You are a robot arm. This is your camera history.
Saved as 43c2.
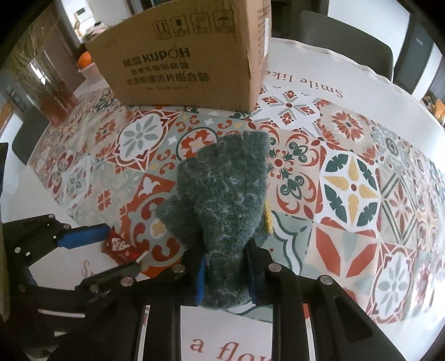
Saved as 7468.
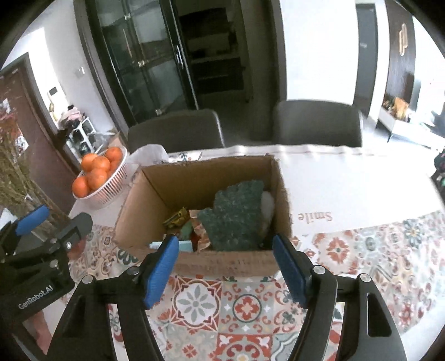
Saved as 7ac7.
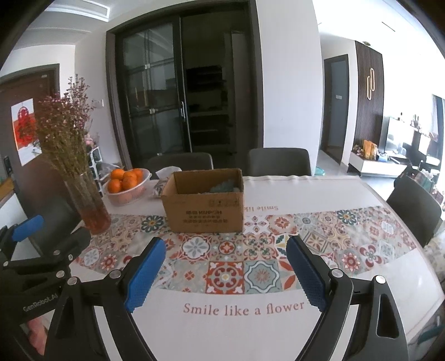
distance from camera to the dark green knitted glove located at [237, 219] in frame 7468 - 24.1 centimeters
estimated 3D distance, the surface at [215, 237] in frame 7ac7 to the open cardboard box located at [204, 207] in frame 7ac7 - 11.0 centimeters
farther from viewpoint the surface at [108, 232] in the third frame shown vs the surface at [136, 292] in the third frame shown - The surface at [108, 232] in the third frame shown
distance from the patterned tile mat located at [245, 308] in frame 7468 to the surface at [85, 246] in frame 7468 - 46.6 centimeters
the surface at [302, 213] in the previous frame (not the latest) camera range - 34.3 centimeters
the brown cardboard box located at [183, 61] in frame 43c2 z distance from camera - 14.2 centimeters
